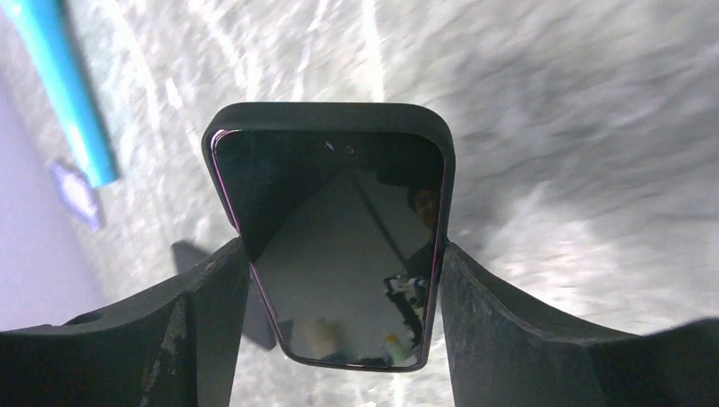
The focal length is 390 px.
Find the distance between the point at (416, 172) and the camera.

11.4 centimetres.

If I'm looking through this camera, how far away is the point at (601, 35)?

13.4 centimetres.

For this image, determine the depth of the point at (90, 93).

42.7 centimetres.

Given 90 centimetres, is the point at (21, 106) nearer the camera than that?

Yes.

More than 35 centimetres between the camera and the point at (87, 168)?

Yes.

